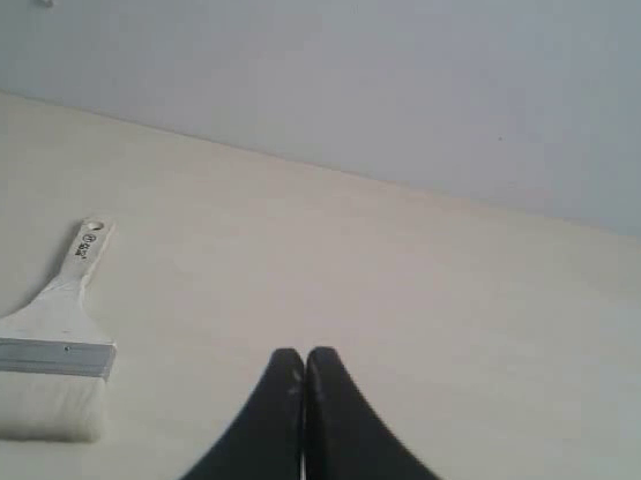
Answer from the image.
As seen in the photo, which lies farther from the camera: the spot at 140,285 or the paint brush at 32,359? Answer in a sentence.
It would be the spot at 140,285.
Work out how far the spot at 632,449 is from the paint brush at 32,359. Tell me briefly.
approx 39.2 cm
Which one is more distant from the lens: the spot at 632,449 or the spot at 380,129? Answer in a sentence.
The spot at 380,129 is farther.
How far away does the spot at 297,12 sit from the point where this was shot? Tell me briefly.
Estimated at 60.3 cm.
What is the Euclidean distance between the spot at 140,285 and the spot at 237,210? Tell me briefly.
Close to 15.2 cm.
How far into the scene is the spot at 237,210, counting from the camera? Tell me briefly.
About 56.4 cm from the camera.
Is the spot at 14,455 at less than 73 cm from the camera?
Yes.
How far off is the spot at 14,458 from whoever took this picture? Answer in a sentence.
The spot at 14,458 sits about 30.3 cm away.
